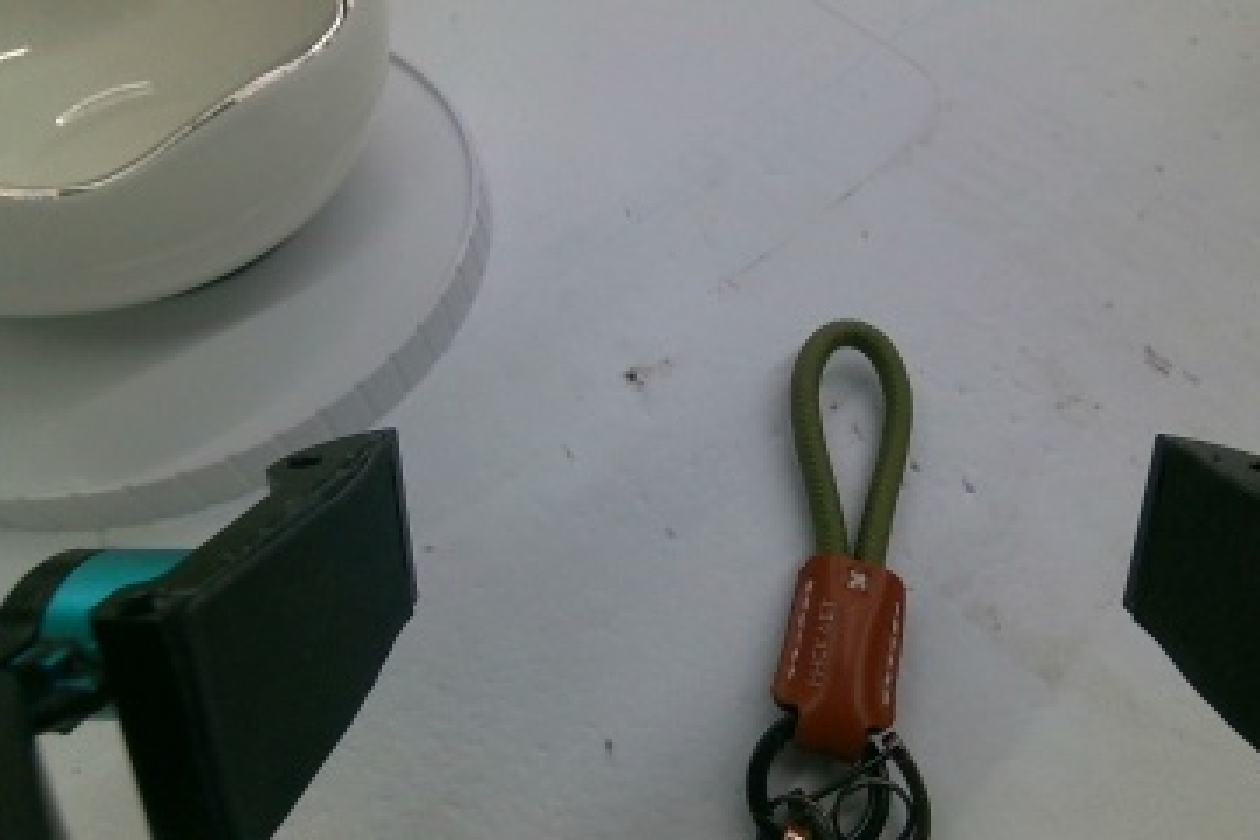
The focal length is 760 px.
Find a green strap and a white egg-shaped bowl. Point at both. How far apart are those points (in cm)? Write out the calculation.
Green strap: pixel (845, 334), depth ≈ 19.6 cm
White egg-shaped bowl: pixel (96, 96), depth ≈ 19.0 cm
Gap in the image plane ≈ 19.8 cm
Depth gap = 19.6 - 19.0 = 0.6 cm
Distance = √(gap in the image plane² + depth gap²) = √(19.8² + 0.6²) = 19.8 cm
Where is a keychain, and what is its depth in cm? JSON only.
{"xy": [834, 687], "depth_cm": 14.8}
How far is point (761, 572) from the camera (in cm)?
17.3
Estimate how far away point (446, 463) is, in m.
0.182
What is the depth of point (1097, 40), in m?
0.286
